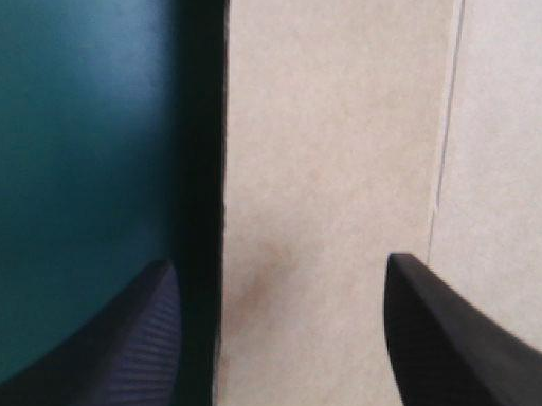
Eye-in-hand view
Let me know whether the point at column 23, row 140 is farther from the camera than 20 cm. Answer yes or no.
no
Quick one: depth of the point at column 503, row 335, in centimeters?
8.5 cm
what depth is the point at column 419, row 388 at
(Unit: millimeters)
100 mm
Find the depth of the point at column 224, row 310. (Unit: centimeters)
14.6 cm
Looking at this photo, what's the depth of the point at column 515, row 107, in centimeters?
20.3 cm
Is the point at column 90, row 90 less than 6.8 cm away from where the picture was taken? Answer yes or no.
no
